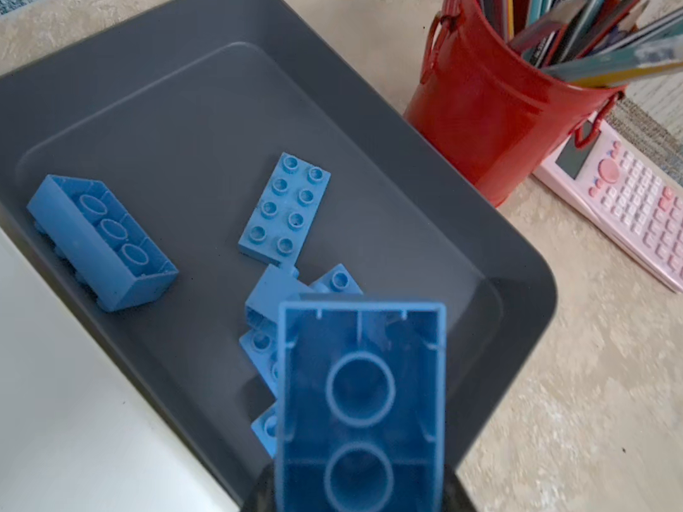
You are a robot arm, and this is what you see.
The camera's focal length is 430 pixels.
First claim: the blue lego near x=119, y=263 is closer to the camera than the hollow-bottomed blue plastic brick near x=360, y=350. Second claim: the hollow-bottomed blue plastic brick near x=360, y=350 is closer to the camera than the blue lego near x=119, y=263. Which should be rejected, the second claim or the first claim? The first claim.
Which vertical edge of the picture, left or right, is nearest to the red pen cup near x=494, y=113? Right.
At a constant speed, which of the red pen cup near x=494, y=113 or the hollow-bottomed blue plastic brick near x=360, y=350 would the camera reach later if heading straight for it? The red pen cup.
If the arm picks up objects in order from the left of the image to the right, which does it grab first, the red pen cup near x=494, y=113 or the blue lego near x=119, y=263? The blue lego.
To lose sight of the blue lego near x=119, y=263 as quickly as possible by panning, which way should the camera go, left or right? Right.
